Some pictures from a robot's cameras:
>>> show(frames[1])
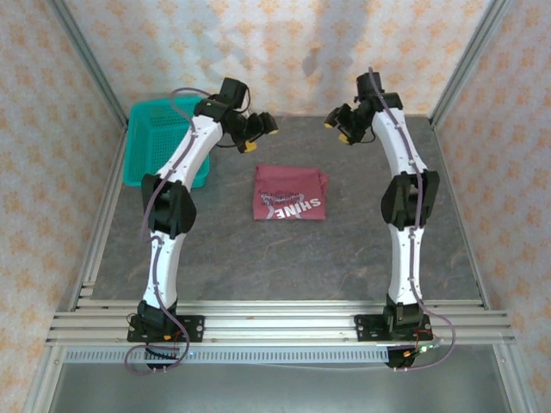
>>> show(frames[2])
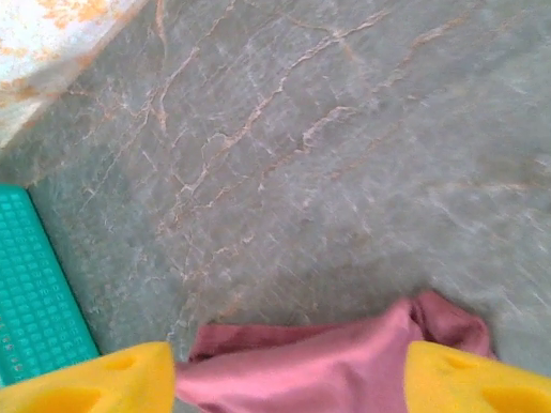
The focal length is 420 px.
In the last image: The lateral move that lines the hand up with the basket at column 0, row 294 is 283 mm left.
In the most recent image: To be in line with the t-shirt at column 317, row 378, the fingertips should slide 18 mm right.
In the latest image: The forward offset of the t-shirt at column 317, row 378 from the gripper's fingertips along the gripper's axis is 116 mm.
